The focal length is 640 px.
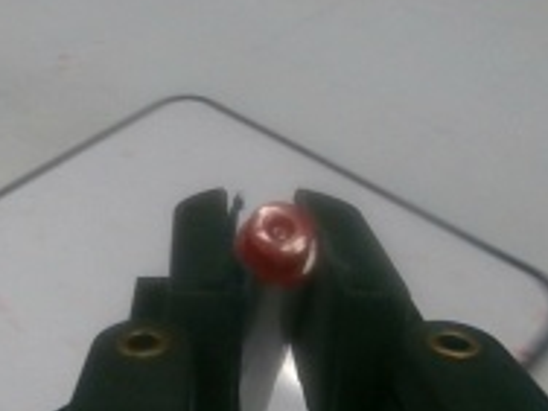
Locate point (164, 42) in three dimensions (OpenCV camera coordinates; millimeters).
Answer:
(-65, -96, 371)

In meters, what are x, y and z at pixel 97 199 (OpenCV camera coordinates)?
(-0.075, -0.002, 0.264)

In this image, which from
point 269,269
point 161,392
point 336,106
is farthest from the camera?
point 336,106

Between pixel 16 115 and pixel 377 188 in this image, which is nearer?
pixel 377 188

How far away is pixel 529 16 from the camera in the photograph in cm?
36.4

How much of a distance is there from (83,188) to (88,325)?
0.254ft

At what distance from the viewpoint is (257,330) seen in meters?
0.093

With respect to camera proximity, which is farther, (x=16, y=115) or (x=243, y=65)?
(x=243, y=65)

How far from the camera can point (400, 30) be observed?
36.2cm

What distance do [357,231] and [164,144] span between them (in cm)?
20.8

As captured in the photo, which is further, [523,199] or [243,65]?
[243,65]

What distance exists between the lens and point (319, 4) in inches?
15.48

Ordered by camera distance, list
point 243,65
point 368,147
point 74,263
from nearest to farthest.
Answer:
1. point 74,263
2. point 368,147
3. point 243,65

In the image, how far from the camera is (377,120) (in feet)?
0.984

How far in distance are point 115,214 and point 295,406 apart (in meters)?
0.114

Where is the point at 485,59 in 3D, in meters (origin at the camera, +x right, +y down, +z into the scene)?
(0.105, -0.073, 0.334)

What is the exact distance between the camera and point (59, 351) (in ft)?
0.675

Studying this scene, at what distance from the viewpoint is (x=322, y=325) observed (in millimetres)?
83

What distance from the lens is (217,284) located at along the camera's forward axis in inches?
3.16

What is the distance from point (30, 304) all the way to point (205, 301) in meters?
0.166

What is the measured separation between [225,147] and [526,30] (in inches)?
7.09

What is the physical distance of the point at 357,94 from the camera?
12.49 inches

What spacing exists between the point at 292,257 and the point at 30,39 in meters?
0.353
